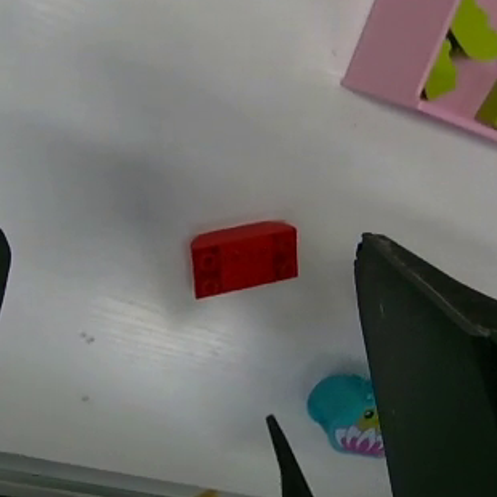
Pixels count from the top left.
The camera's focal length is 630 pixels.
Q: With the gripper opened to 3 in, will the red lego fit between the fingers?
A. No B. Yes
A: B. Yes
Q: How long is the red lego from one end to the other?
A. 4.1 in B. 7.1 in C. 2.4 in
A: C. 2.4 in
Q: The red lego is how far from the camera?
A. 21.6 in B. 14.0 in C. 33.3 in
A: B. 14.0 in
